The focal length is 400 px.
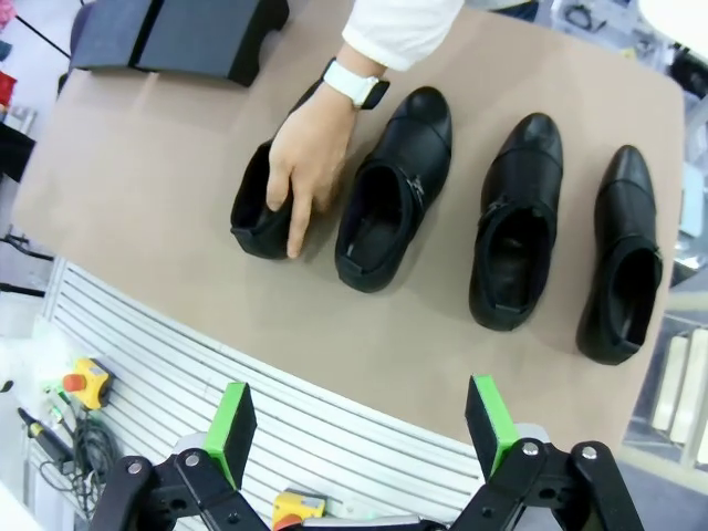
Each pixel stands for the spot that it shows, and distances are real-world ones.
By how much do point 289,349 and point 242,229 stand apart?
16.3 centimetres

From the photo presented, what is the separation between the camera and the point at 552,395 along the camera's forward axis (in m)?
0.420

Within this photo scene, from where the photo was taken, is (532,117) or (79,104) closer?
(532,117)

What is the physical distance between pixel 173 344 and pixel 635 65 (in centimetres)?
91.1

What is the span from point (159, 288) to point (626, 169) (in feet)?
2.121

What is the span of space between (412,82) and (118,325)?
0.697 m

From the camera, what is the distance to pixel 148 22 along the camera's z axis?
0.556 metres

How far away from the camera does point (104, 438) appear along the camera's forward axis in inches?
26.55

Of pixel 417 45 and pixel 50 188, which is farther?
pixel 50 188

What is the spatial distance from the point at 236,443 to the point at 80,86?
3.029 feet

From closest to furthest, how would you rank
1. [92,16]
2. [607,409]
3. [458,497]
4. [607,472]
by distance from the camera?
[607,472] → [607,409] → [458,497] → [92,16]

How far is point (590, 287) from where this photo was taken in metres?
0.426

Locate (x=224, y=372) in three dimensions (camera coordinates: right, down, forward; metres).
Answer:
(-0.221, 0.167, 0.651)

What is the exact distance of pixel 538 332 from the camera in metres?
0.434

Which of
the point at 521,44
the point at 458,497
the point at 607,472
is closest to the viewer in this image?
the point at 607,472

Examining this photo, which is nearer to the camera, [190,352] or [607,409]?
[607,409]

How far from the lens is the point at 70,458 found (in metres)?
0.660

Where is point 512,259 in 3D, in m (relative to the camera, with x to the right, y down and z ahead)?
(0.178, -0.017, 0.425)

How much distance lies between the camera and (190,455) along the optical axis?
95 millimetres

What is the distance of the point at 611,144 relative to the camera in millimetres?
440

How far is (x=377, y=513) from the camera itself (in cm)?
56.0

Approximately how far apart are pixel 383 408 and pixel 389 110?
0.384m

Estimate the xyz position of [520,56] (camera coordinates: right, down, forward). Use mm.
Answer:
(238, -310, 481)
